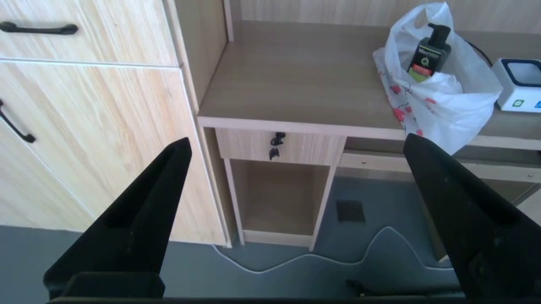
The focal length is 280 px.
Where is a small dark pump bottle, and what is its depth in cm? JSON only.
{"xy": [433, 51], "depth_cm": 58.9}
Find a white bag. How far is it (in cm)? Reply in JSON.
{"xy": [444, 105], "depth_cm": 48.4}
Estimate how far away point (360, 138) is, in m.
0.63
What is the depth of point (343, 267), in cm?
103.8
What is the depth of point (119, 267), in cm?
7.6
